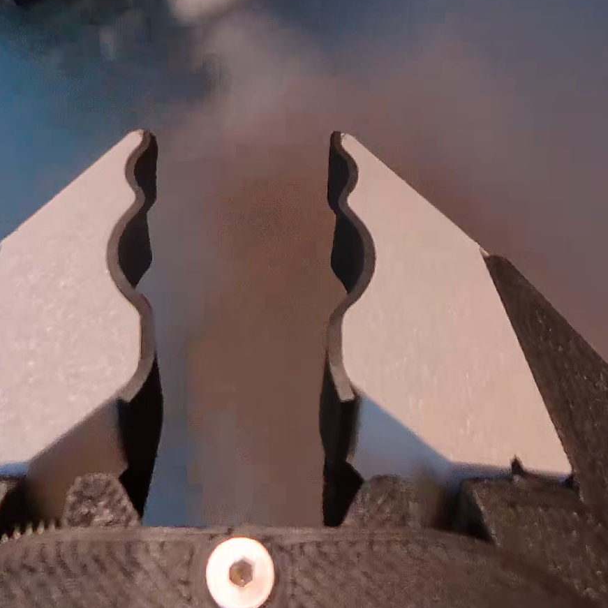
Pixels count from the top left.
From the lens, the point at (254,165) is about seven inches away.
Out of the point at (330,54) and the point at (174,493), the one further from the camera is the point at (330,54).
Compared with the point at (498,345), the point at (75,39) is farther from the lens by four inches.
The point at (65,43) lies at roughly seven inches from the camera.
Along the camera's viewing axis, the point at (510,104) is eight inches out.
